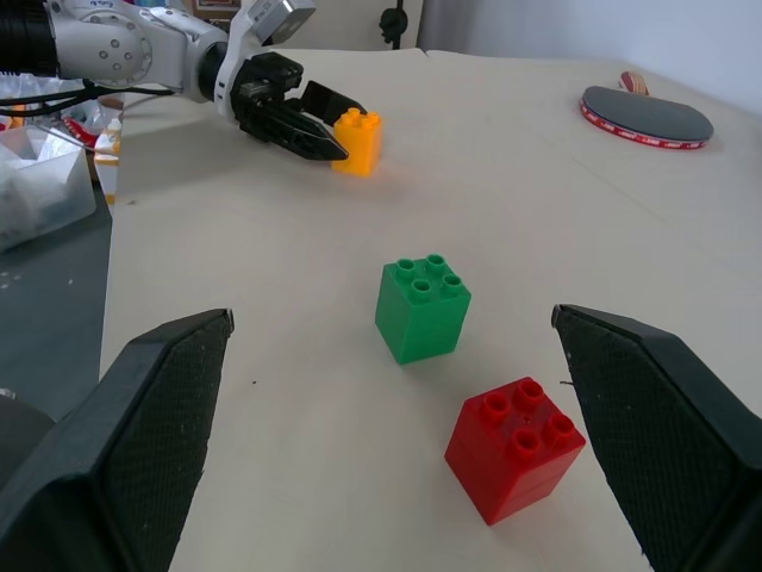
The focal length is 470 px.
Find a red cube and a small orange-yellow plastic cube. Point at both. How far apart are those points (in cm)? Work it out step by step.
Red cube: pixel (514, 446), depth ≈ 15.4 cm
Small orange-yellow plastic cube: pixel (358, 131), depth ≈ 34.6 cm
Offset across the image ≈ 17.5 cm
Depth offset = 34.6 - 15.4 = 19.2 cm
Straight-line distance = sqrt(offset across the image^2 + depth offset^2) = sqrt(17.5^2 + 19.2^2) = 26.0 cm
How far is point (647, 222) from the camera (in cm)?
36.3
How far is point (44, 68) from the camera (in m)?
0.321
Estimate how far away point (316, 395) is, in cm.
21.0
